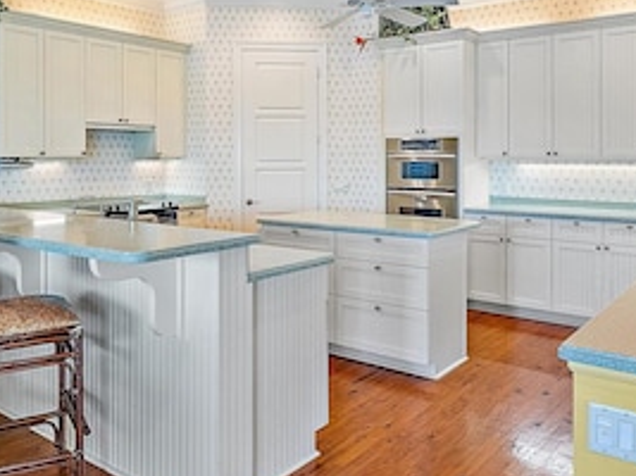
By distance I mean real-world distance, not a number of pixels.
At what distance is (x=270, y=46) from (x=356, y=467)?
4.44m

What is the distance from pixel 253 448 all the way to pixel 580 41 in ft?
14.3

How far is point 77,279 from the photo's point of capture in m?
2.82

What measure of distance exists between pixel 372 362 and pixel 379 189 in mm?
2376

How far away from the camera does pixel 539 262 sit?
5369 mm

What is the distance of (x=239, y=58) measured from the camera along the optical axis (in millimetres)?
6195

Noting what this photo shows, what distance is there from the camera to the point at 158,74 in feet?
19.6

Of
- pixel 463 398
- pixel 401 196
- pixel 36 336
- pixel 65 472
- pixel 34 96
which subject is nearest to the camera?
pixel 36 336

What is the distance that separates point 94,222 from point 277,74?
12.1 feet

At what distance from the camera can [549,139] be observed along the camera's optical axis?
18.1 ft

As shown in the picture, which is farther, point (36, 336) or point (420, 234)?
point (420, 234)

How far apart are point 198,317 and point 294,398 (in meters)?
0.74

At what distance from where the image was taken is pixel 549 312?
538 cm

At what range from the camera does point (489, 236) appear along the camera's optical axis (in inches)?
220

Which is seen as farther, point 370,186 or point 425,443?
point 370,186

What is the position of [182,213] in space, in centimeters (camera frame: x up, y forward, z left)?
(26, 606, 132)

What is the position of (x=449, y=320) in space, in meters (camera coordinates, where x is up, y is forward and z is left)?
(-0.50, 4.18, -0.83)

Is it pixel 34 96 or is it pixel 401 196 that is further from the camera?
pixel 401 196

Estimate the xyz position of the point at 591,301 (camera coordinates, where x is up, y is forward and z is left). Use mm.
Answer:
(-468, 5176, -2146)

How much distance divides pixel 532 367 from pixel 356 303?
47.9 inches

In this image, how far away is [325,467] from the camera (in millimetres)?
2964

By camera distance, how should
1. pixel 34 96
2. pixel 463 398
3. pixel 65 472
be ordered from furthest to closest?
pixel 34 96 > pixel 463 398 > pixel 65 472

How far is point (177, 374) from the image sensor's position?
2482 mm
